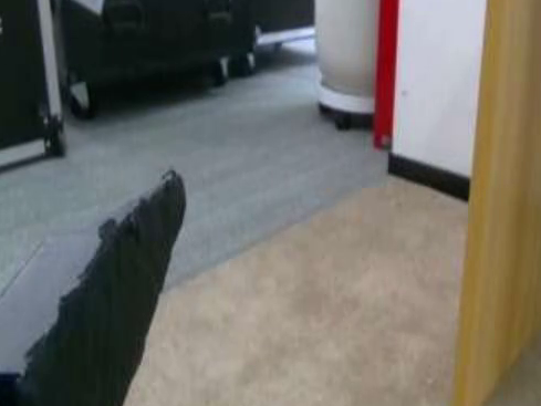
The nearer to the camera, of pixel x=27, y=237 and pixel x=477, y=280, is pixel x=477, y=280.
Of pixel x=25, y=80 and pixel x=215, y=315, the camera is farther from pixel x=25, y=80.
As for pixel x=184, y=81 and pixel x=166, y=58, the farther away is pixel x=184, y=81.
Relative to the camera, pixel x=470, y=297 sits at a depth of 0.67 m.
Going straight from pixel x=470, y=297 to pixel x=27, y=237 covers 0.98 m.
